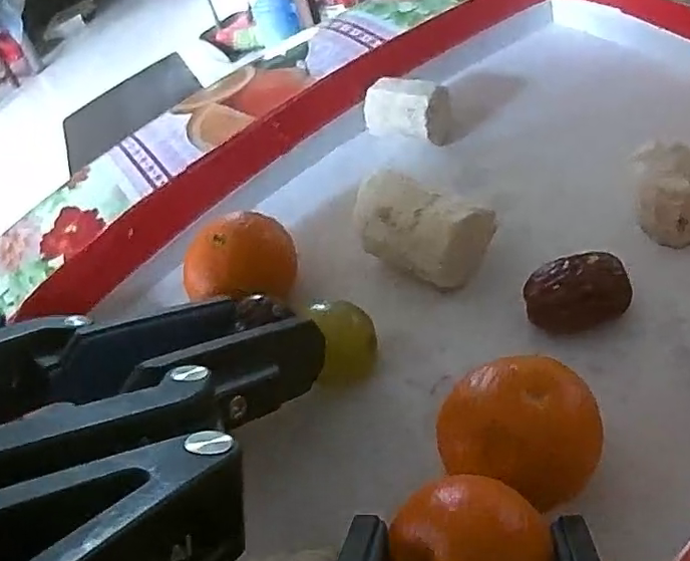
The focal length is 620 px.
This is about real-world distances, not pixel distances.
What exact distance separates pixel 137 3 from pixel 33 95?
33.23 inches

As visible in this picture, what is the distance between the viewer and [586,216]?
0.615 ft

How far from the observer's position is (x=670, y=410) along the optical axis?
0.451ft

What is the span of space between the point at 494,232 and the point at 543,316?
4.4 centimetres

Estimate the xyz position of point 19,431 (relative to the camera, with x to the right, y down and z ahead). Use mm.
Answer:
(-49, 20, 81)

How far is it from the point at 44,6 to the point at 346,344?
3981 mm

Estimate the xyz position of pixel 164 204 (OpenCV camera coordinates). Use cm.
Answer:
(-6.7, -2.9, 22.1)

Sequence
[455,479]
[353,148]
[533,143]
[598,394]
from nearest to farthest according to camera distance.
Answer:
1. [455,479]
2. [598,394]
3. [533,143]
4. [353,148]

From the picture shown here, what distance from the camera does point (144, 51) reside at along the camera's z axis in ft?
8.294

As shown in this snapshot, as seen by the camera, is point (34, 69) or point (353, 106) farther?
point (34, 69)

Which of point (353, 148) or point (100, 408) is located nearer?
point (100, 408)

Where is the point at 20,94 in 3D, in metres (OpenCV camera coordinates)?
(-1.742, -1.022, 2.857)

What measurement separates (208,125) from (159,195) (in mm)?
75

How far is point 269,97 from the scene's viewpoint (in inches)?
11.12

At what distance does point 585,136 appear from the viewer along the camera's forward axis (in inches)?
8.42

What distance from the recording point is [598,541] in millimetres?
123

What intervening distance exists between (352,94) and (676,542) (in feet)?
0.657

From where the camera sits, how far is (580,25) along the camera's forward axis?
264 millimetres

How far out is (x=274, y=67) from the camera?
0.984 feet

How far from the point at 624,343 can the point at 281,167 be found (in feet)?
0.477

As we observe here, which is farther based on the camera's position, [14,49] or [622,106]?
[14,49]

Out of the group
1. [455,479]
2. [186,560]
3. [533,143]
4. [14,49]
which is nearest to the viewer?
[186,560]

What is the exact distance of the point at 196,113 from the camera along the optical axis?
0.292 m
